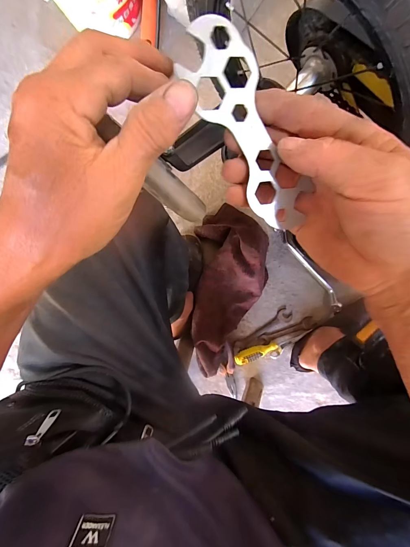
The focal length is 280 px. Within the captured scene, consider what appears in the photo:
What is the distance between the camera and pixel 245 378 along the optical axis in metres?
0.717

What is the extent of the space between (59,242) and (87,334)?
0.694 feet

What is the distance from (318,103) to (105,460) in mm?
303

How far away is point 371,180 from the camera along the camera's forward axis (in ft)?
0.453

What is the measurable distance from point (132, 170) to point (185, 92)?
0.045 metres

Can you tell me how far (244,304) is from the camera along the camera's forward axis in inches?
26.20

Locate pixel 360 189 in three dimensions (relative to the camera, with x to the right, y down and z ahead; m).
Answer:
(0.080, -0.043, 0.143)

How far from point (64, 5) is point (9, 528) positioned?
0.812 m

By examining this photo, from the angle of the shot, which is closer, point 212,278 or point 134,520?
point 134,520

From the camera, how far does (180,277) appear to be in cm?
56.1

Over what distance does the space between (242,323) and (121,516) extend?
548mm

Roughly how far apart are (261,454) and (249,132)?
330 millimetres

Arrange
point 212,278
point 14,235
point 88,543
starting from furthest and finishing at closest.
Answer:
1. point 212,278
2. point 88,543
3. point 14,235

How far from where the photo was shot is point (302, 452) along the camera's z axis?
29.6 cm

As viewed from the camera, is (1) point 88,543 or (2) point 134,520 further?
(2) point 134,520

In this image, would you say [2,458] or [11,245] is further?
[2,458]

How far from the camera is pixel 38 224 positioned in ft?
0.421

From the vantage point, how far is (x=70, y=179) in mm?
123

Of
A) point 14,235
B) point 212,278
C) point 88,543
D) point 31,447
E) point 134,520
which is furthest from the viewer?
point 212,278

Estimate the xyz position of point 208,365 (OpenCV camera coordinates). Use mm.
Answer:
(9, 218, 663)

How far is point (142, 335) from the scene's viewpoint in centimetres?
35.5

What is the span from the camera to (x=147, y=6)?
0.635 m

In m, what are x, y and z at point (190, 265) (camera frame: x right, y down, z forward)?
(-0.033, -0.020, 0.657)
